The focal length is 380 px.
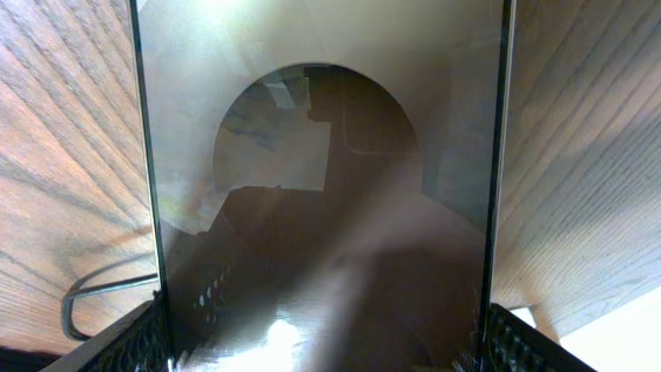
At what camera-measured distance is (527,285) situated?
0.42m

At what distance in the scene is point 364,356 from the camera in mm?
94

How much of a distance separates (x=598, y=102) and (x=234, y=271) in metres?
0.17

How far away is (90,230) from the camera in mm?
194

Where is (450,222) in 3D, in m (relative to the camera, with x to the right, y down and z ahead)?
(0.027, 0.008, 0.087)

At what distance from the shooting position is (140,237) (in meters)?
0.21

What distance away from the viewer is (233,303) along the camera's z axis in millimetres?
96

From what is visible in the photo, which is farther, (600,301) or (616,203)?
(600,301)

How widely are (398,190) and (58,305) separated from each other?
11.40 inches

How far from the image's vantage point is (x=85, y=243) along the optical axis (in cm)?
20.4

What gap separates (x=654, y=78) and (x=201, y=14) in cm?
18.4

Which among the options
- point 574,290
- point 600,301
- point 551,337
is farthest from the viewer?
point 551,337

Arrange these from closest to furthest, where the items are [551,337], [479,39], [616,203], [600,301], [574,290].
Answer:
[479,39] → [616,203] → [574,290] → [600,301] → [551,337]

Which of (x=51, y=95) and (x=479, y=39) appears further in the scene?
(x=51, y=95)

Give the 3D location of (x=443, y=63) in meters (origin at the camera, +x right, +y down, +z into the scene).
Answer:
(0.024, -0.026, 0.081)

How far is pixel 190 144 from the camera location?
9.1cm

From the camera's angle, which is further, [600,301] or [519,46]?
[600,301]

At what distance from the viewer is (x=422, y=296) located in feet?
0.30

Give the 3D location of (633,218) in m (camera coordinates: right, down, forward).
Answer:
(0.238, 0.026, 0.295)

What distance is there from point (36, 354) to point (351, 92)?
1.426ft

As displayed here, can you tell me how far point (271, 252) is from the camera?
0.09 metres

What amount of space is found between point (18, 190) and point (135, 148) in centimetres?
5.9

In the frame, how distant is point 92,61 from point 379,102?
0.09 m
